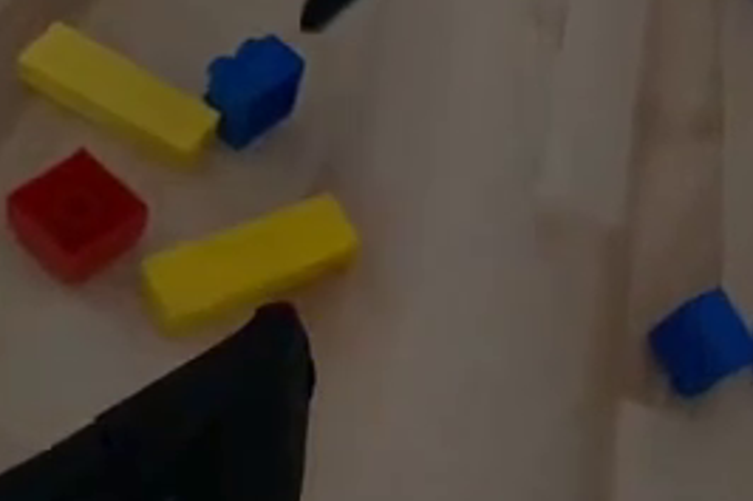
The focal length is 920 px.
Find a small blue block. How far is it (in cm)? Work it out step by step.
Pixel: (253, 77)
Edge pixels: (218, 110), (301, 62)
Apparent size = √((301 − 218)² + (110 − 62)²) = 96 px
True size ≈ 3.6 cm
Depth = focal length × true size ÷ apparent size = 920 × 3.6 ÷ 96 = 34.5 cm
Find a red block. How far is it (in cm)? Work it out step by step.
Pixel: (77, 216)
Edge pixels: (28, 251), (120, 185)
Apparent size = √((120 − 28)² + (251 − 185)²) = 113 px
True size ≈ 3.6 cm
Depth = focal length × true size ÷ apparent size = 920 × 3.6 ÷ 113 = 29.3 cm
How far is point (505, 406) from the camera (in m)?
0.343
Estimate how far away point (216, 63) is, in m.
0.343
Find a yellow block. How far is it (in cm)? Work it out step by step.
Pixel: (72, 66)
Edge pixels: (29, 46), (205, 142)
Apparent size = √((205 − 29)² + (142 − 46)²) = 200 px
True size ≈ 7.4 cm
Depth = focal length × true size ÷ apparent size = 920 × 7.4 ÷ 200 = 34.0 cm
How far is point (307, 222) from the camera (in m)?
0.338
